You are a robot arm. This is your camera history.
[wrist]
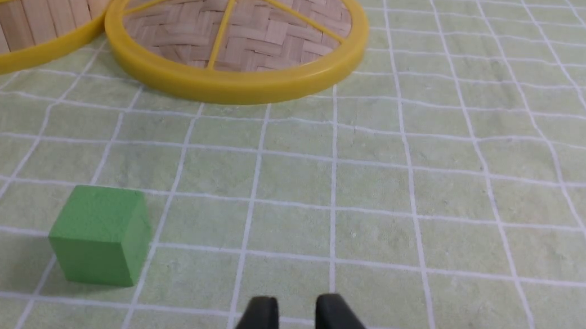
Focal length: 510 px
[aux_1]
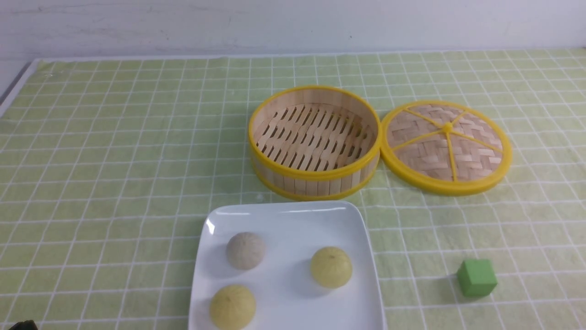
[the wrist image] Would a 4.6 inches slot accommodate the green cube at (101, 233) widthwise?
yes
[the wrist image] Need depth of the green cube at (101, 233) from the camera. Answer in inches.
That's 9.2 inches.
